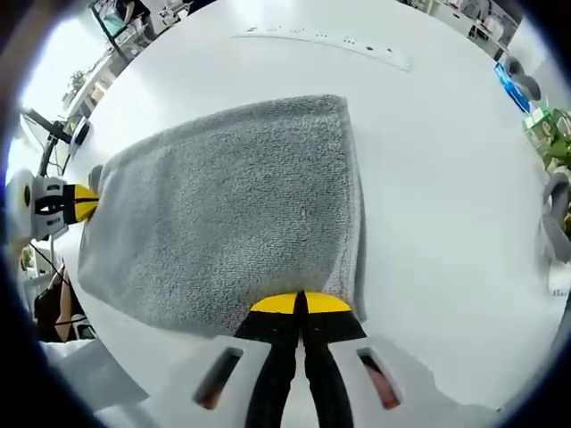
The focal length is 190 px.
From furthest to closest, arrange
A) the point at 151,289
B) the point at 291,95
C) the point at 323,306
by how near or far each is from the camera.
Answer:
the point at 291,95 → the point at 151,289 → the point at 323,306

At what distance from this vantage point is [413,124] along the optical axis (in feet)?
0.47

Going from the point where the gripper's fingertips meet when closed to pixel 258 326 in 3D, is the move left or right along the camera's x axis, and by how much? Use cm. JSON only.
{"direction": "left", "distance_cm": 2.8}

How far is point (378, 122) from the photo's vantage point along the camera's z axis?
0.15 m

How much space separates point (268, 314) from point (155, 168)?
163 mm

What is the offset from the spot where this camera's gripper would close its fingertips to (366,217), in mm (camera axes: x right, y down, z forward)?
(39, -49, 1)

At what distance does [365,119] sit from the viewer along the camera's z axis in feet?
0.48

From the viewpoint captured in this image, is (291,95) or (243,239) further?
(291,95)

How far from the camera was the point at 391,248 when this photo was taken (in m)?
0.12

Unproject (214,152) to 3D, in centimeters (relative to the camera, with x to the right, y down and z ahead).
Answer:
(-6.6, -4.5, 13.8)

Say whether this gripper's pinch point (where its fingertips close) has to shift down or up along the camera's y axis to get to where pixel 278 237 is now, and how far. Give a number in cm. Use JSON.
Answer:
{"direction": "up", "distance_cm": 3.7}

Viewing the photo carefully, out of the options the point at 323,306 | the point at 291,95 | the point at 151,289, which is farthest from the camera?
the point at 291,95

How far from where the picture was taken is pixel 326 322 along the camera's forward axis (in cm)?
7.4

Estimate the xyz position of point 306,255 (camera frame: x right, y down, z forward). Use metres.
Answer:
(0.007, 0.029, 0.116)

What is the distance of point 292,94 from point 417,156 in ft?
0.43

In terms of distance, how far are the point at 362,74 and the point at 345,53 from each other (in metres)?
0.05

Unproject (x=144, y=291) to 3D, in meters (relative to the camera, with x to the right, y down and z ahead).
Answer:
(-0.131, 0.071, 0.111)

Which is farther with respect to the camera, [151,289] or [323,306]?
[151,289]

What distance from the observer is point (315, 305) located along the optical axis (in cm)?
8.8

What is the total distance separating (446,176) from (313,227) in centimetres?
13.4

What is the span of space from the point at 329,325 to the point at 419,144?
16.3 cm

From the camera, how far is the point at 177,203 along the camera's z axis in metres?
0.13

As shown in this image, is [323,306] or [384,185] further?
[384,185]

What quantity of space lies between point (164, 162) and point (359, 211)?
173 mm

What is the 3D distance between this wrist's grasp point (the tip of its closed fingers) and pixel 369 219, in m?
0.06

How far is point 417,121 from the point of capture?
0.14 metres

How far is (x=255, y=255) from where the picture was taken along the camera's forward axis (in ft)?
0.38
